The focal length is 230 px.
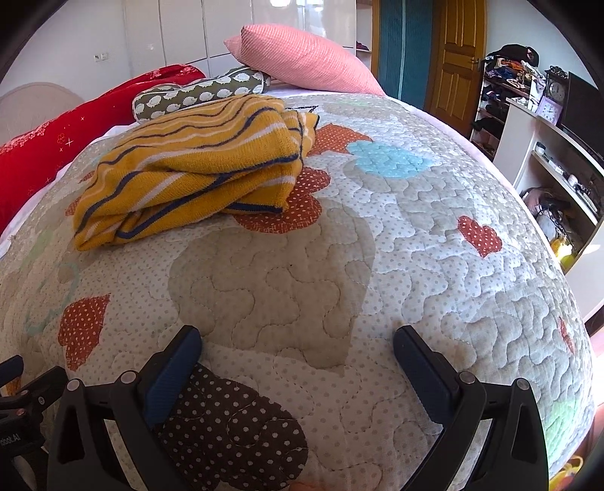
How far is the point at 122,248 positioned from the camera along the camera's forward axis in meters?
0.146

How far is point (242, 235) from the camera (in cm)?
14.6

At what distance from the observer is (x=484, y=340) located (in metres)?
0.088

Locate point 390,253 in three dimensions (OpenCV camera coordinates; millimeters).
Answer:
(56, -4, 132)

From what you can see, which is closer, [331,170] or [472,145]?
[331,170]

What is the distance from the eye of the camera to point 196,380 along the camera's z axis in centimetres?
8.5

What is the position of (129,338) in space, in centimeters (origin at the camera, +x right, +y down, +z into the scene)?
(-9.2, 4.3, 9.7)

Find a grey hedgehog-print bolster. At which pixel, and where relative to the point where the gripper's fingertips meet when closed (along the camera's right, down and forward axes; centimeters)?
(196,94), offset (-28.1, -49.3, 34.9)

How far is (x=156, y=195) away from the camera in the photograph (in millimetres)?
125

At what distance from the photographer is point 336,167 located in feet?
0.645

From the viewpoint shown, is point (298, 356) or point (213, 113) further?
point (213, 113)

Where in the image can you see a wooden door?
(457, 53)

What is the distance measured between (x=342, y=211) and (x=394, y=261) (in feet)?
0.171

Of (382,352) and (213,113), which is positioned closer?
(382,352)

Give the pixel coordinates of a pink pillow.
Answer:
(302,57)

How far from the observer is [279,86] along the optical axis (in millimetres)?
619

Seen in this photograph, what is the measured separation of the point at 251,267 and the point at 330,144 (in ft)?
0.590

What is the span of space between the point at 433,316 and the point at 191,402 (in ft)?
0.401

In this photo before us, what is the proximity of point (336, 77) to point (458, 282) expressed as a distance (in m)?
0.592

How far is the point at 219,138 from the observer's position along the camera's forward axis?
135 millimetres
